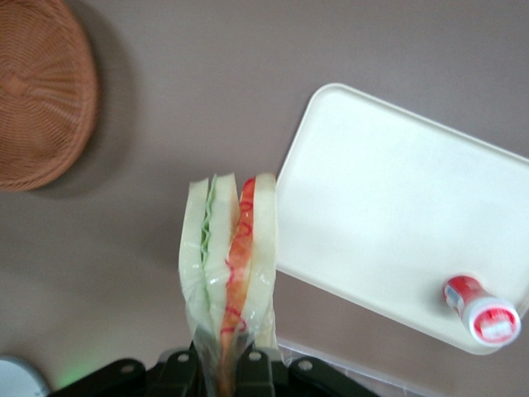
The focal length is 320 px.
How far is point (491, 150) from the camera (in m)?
0.397
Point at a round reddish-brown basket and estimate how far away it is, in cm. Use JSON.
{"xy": [37, 91], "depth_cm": 45.4}
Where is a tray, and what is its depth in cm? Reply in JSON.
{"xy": [388, 207], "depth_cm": 42.7}
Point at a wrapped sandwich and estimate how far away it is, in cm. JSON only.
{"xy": [230, 256], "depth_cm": 14.0}
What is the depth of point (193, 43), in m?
0.425
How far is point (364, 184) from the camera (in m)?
0.426
